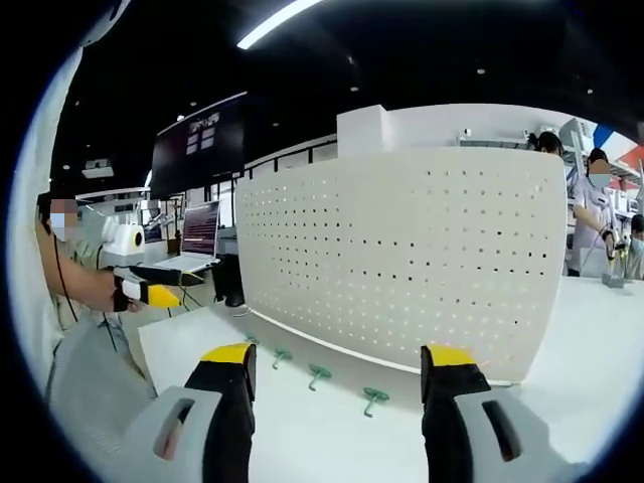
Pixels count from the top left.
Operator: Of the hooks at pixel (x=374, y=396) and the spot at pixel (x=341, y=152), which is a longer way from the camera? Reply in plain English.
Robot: Between the hooks at pixel (x=374, y=396) and the spot at pixel (x=341, y=152), the object deeper in the scene is the spot at pixel (x=341, y=152).
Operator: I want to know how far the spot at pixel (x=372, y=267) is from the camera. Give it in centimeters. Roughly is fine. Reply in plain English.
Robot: The distance from the camera to the spot at pixel (x=372, y=267) is 34 centimeters.
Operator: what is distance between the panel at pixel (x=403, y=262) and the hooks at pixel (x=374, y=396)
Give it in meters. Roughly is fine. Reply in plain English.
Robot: Measured point to point, the panel at pixel (x=403, y=262) and the hooks at pixel (x=374, y=396) are 0.22 meters apart.
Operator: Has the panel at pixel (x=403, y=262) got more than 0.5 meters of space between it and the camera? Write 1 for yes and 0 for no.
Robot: 0
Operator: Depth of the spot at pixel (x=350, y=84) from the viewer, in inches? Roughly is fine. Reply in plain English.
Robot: The camera is separated from the spot at pixel (x=350, y=84) by 83 inches.
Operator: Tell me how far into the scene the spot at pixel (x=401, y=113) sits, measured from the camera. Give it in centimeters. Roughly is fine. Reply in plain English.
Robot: Measured from the camera, the spot at pixel (x=401, y=113) is 247 centimeters away.
